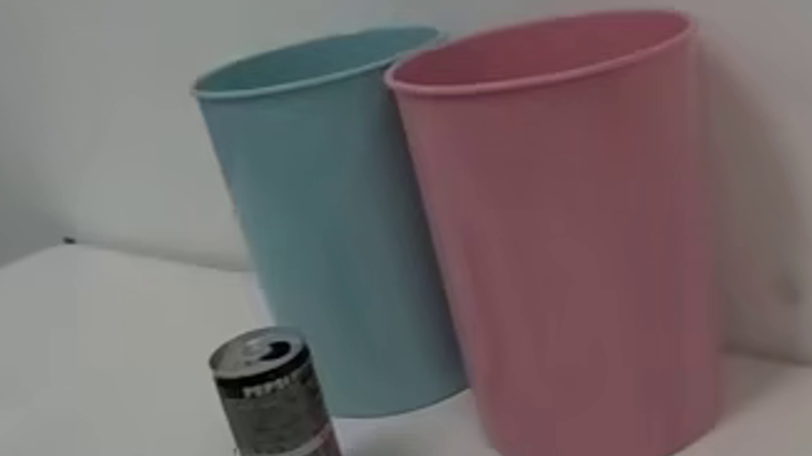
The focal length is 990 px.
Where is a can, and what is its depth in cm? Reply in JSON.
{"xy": [280, 432], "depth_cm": 51.4}
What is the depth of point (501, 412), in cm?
54.8
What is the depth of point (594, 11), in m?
0.580
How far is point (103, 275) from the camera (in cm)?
100.6
